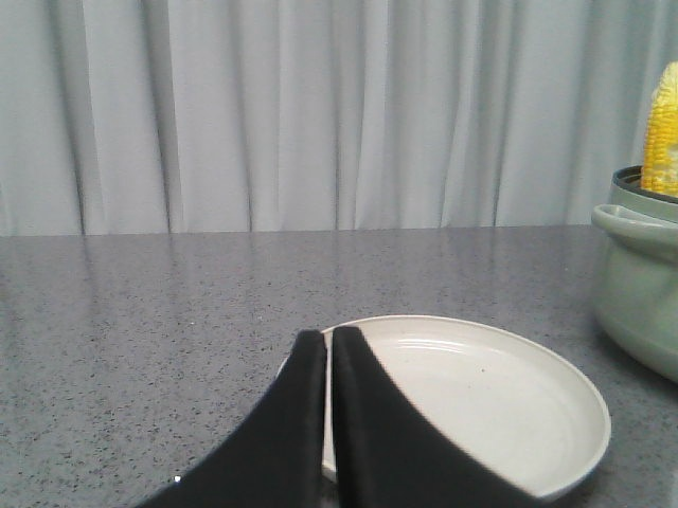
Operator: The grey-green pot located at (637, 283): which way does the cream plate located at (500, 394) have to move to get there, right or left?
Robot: Right
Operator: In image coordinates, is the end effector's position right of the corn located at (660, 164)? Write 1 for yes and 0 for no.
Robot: 0
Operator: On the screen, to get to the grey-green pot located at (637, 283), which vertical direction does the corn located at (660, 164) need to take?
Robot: Down
